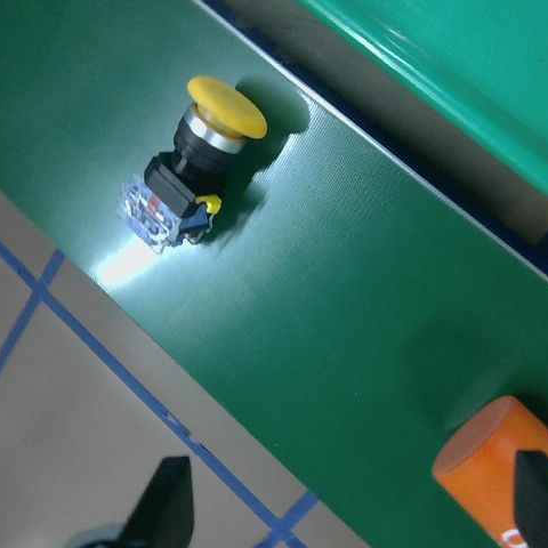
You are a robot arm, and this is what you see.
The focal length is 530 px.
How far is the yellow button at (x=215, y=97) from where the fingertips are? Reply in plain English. It's 156mm.
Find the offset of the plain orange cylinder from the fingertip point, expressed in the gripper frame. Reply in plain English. About 53mm to the right, 23mm down and 47mm forward.
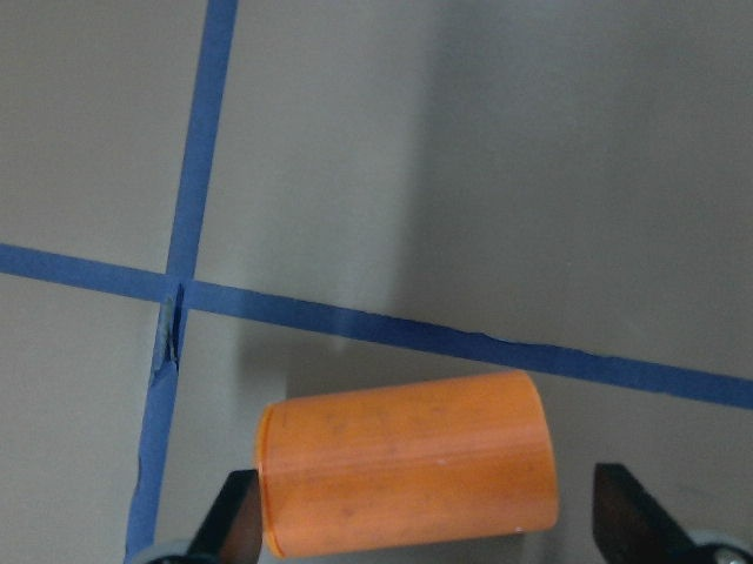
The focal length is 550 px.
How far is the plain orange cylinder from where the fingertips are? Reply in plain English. It's 20mm.
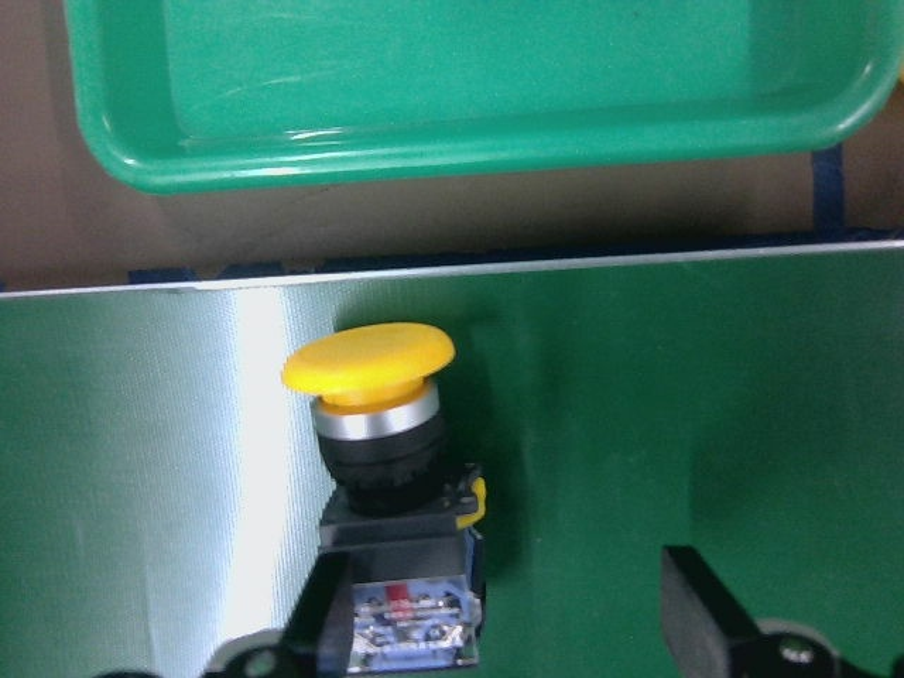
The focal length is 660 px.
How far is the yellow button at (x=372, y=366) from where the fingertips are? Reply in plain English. It's 62mm.
